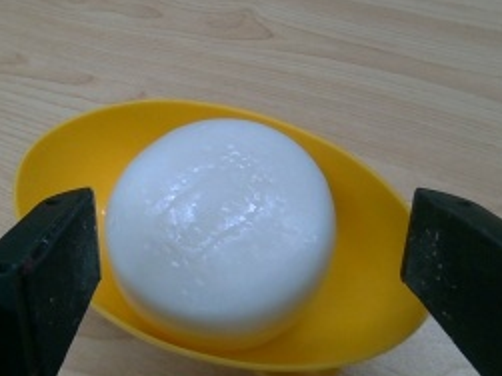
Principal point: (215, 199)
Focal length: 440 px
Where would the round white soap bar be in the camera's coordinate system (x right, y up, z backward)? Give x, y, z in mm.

(2, -3, -117)

